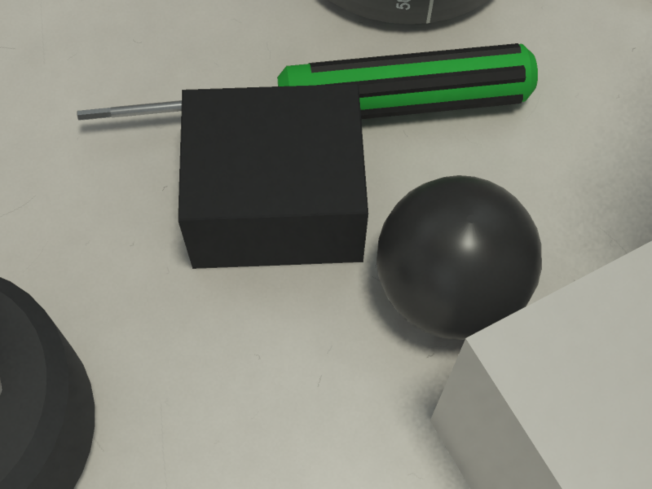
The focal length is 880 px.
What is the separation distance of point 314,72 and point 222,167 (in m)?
0.048

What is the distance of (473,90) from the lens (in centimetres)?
26.4

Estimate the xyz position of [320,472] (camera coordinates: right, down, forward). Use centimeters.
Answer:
(-0.1, 5.9, 22.7)

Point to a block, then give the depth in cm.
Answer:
(272, 176), 23.1 cm

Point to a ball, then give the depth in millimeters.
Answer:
[458, 256], 210 millimeters

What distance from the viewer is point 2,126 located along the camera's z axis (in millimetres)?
273

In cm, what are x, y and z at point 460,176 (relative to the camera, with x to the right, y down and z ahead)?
(3.4, -1.7, 22.6)

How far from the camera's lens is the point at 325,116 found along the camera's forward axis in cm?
24.0

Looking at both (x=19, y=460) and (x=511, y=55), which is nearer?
(x=19, y=460)

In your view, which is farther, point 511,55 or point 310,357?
point 511,55

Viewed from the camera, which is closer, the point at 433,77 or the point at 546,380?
the point at 546,380

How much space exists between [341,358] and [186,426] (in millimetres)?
45

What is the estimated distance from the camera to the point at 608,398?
17.2 cm

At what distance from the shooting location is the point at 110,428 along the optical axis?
0.232m

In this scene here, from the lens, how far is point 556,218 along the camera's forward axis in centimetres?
26.1

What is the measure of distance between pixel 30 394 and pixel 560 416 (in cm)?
11.6

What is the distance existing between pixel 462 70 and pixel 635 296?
10.5 centimetres

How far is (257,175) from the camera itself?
0.231 metres

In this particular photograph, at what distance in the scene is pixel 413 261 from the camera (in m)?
0.214
